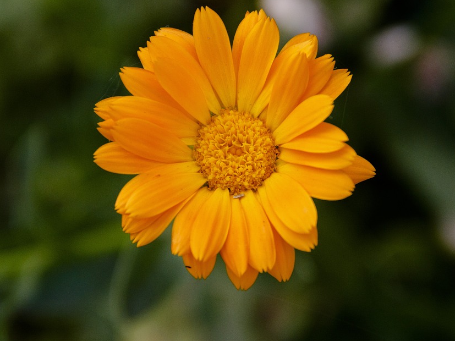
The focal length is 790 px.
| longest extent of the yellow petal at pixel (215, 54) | 0.017m |
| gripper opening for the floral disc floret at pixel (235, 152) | 0.015m |
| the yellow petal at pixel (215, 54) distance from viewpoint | 0.134m |
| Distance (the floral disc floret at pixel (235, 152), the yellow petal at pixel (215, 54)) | 0.020m |
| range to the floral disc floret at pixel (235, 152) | 0.144m |
